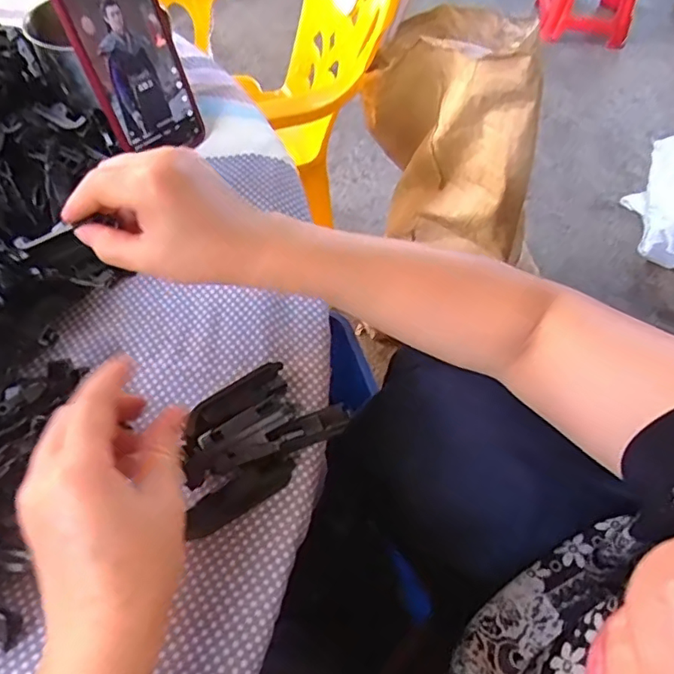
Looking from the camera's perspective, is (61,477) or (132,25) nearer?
(61,477)

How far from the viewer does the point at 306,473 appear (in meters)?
0.332

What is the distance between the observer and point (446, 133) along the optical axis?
0.960 metres

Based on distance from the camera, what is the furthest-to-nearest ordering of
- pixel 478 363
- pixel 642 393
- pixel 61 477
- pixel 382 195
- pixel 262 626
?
pixel 382 195, pixel 478 363, pixel 642 393, pixel 262 626, pixel 61 477

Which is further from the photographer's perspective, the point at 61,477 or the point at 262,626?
the point at 262,626

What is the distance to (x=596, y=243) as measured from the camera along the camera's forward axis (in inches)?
62.10

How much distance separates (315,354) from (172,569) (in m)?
0.177

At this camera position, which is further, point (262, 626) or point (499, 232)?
point (499, 232)

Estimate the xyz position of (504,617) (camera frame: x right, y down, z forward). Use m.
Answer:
(0.116, 0.197, 0.389)

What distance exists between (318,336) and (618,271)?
1394 millimetres

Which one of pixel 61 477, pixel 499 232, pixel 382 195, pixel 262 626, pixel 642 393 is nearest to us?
pixel 61 477

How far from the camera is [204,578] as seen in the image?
0.292 m

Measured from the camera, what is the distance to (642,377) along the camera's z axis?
33.6 centimetres

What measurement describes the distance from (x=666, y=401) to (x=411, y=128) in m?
0.820

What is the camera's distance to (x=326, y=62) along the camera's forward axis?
995mm

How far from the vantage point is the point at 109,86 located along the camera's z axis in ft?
1.373

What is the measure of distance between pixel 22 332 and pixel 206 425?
13.9 centimetres

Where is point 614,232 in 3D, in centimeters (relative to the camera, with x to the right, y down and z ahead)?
(77.0, -28.9, 159.0)

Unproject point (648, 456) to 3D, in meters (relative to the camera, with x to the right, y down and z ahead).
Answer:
(0.167, 0.065, 0.305)

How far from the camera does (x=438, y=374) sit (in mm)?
433

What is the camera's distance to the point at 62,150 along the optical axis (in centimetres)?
43.2

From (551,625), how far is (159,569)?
11.21 inches

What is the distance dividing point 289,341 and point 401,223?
882 mm
